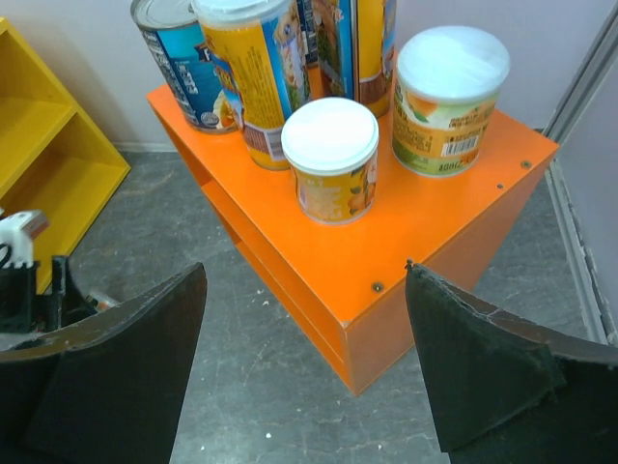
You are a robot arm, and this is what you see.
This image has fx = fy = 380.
If the short yellow-labelled can at (451,67) and the yellow can at (329,139) are sorted by x with reverse=False, which ends up last, the short yellow-labelled can at (451,67) or the yellow can at (329,139)?
A: the short yellow-labelled can
B: the yellow can
A: the short yellow-labelled can
In this frame rotated by 180 degrees, is the yellow can at (329,139) to the left or right of the short silver-lidded can at (168,24)?
A: right
B: left
B: left
If the screen darkens row by row starting at the top, which of the yellow can at (329,139) or the short yellow-labelled can at (451,67) goes dark first?
A: the yellow can
B: the short yellow-labelled can
B: the short yellow-labelled can
If the short yellow-labelled can at (451,67) and the short silver-lidded can at (168,24) traded places in a tray, with the short yellow-labelled can at (451,67) moving to where the short silver-lidded can at (168,24) is, which way in the image would the short yellow-labelled can at (451,67) move, right or left?
A: left
B: right
A: left
